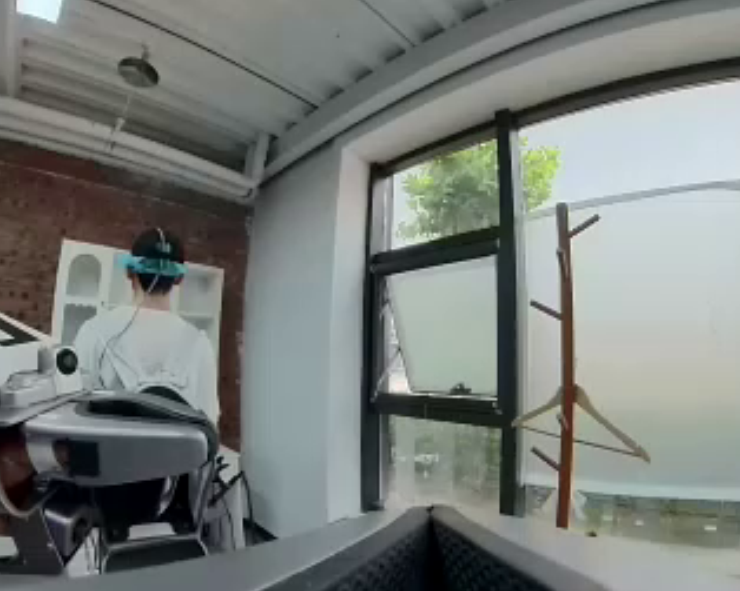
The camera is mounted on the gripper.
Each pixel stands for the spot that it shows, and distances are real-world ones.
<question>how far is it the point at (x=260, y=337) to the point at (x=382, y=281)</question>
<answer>100.6 centimeters</answer>
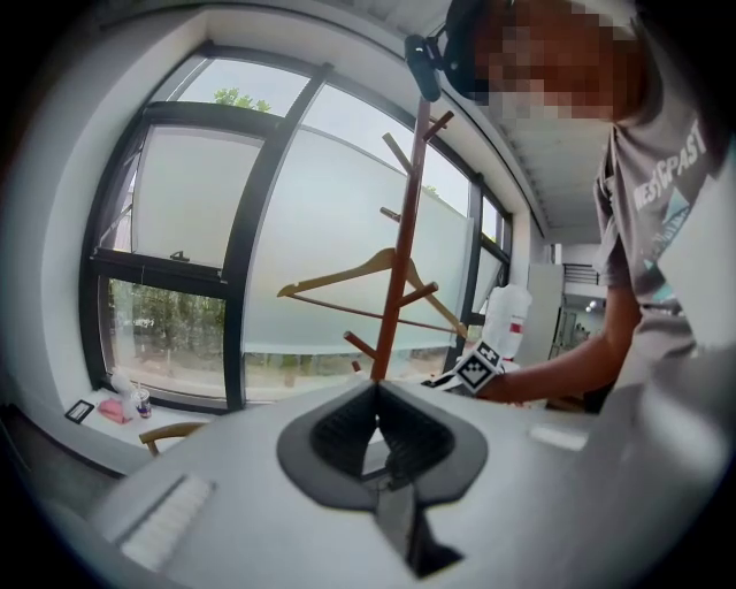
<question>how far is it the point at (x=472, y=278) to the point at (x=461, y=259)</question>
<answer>20.4 centimeters</answer>
